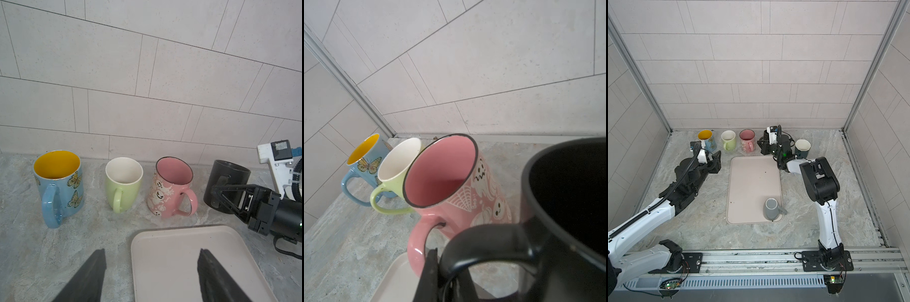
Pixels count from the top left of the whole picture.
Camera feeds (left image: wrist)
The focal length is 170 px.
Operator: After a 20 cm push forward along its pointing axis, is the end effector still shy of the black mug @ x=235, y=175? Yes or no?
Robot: Yes
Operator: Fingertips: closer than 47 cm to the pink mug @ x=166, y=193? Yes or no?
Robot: Yes
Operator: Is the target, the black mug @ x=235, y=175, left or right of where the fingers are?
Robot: Right
